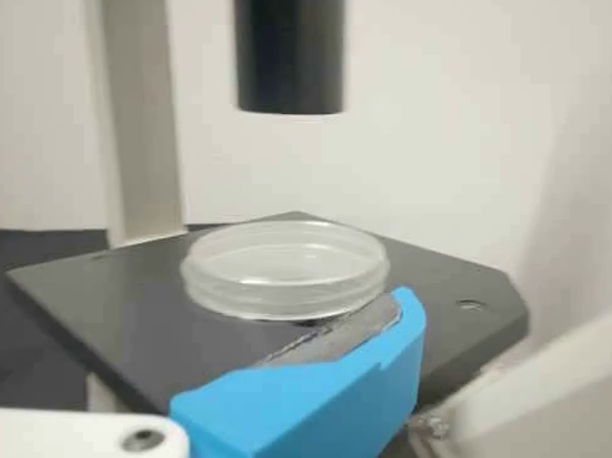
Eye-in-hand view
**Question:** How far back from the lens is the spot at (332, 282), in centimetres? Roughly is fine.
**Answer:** 22

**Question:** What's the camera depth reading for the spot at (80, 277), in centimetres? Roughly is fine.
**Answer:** 26

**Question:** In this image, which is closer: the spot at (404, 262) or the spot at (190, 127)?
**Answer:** spot at (404, 262)

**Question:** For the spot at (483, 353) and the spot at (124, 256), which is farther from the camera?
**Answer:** spot at (124, 256)

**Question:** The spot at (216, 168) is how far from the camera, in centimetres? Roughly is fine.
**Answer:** 102

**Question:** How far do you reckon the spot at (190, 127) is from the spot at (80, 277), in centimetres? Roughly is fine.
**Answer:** 78

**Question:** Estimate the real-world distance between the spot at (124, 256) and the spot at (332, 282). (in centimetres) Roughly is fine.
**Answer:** 12

